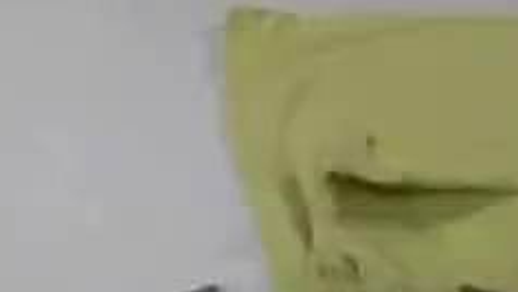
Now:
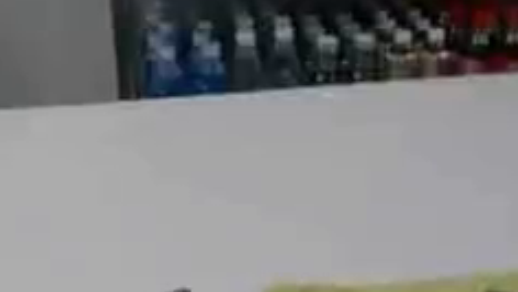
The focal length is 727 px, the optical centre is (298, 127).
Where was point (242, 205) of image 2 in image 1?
[208, 40]
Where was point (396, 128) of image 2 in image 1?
out of view
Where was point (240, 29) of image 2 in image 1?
out of view
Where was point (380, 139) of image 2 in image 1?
out of view
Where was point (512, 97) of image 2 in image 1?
out of view
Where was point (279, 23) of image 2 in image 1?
out of view
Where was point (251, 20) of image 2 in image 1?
out of view
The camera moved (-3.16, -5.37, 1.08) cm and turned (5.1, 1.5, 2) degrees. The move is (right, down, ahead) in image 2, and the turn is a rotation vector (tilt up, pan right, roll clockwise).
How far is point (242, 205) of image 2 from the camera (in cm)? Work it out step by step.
Same point in image 1: (208, 40)
Lens distortion: small
Without the rotation = (208, 40) rotated by (-5.1, -1.5, -2) degrees = (187, 108)
Parallax in y = 108 - 205 = -97 px
Pixels from centre = 108 - 127 = -19 px
Depth = (focal length * move down - pixels from centre * move ahead) / parallax = (727 * (-5.37) - (-19) * 1.08) / (-97) = (-3903.99 - (-20.52)) / (-97) = -3883.47 / (-97) = 40.0 cm
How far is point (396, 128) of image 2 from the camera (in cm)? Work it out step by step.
Same point in image 1: out of view, so can't triangulate
Depth by eye ~ 49.8 cm
